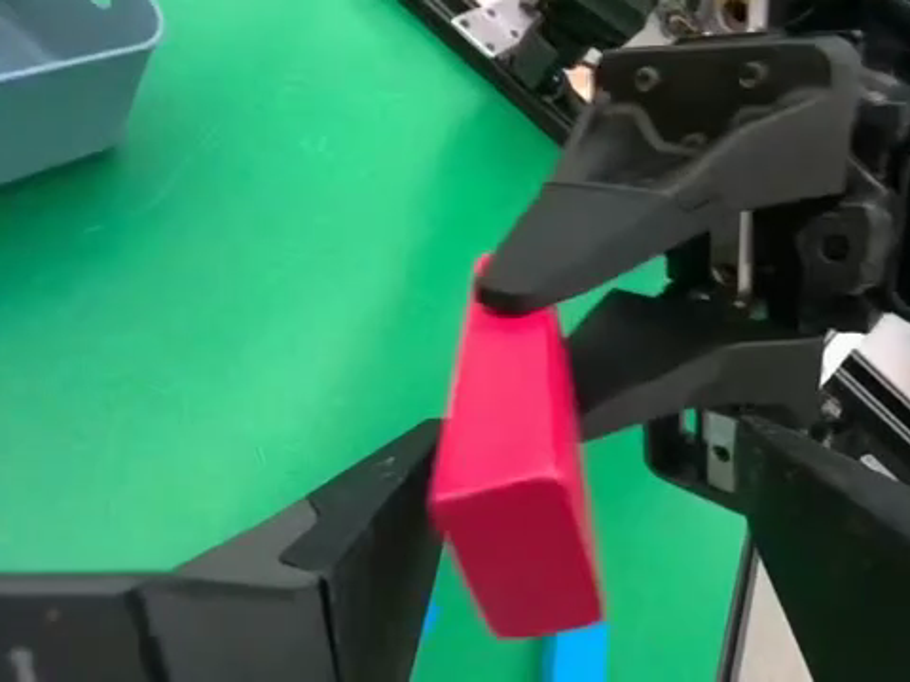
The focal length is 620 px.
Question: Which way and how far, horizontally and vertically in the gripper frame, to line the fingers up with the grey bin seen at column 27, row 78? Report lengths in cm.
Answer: You'd move 21.4 cm to the left and 7.3 cm up.

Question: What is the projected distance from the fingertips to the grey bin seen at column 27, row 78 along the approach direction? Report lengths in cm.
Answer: Around 17.0 cm forward.

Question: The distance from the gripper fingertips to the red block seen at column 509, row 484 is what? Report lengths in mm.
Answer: The red block seen at column 509, row 484 is 38 mm away.

